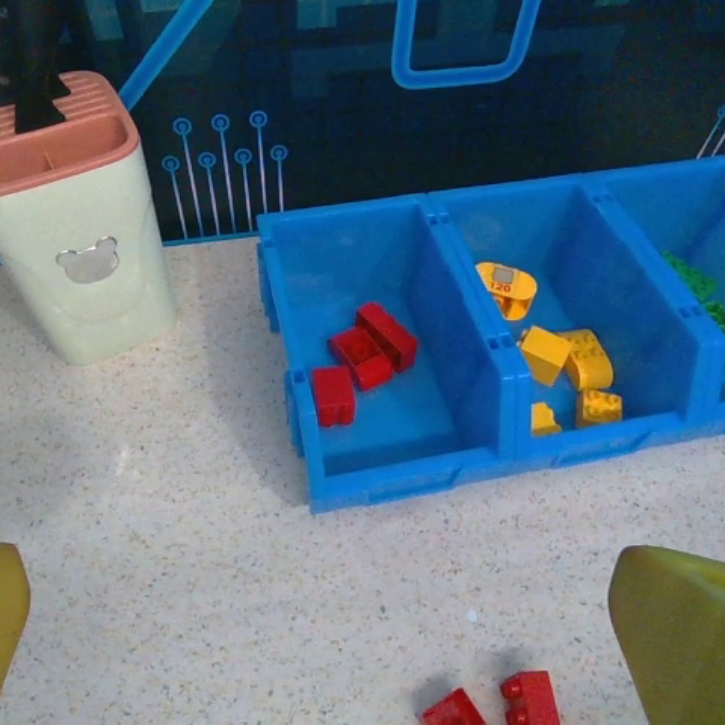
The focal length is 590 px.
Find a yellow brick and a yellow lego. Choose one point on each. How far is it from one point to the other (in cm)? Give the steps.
Yellow brick: at (597, 408), depth ~ 48.9 cm
Yellow lego: at (586, 366), depth ~ 51.8 cm
Offset across the image ~ 3.5 cm
Depth offset = 51.8 - 48.9 = 2.9 cm
Distance = sqrt(offset across the image**2 + depth offset**2) = sqrt(3.5**2 + 2.9**2) = 4.5 cm
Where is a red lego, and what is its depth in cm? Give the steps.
Location: (529, 695)
Edge pixels: (509, 704), (554, 695)
Apparent size = sqrt((554 - 509)**2 + (704 - 695)**2) = 46 px
Real size ~ 2.8 cm
Depth = focal length * real size / apparent size = 590 * 2.8 / 46 = 35.9 cm
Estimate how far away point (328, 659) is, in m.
0.401
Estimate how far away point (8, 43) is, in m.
0.414
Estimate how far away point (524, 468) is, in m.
0.445
